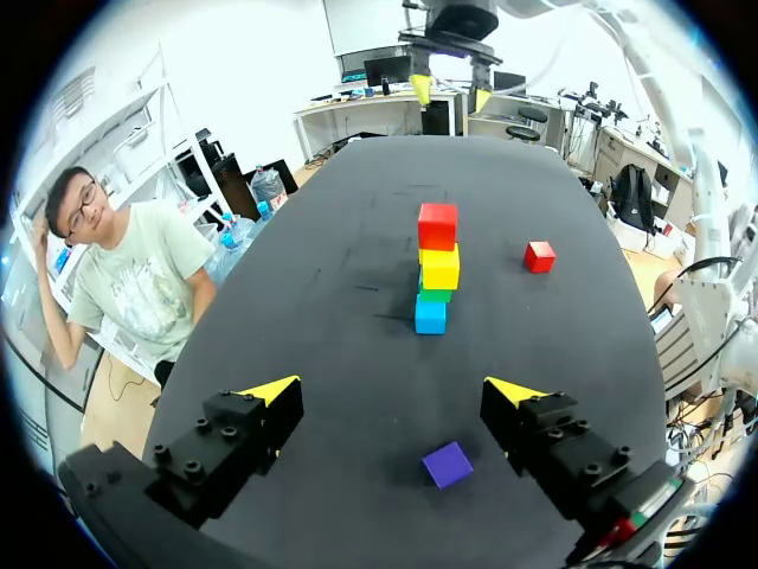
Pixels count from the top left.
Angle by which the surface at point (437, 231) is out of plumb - 13°
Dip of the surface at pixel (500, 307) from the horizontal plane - 0°
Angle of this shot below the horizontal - 48°
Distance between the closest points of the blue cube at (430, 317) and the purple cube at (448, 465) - 0.115 meters
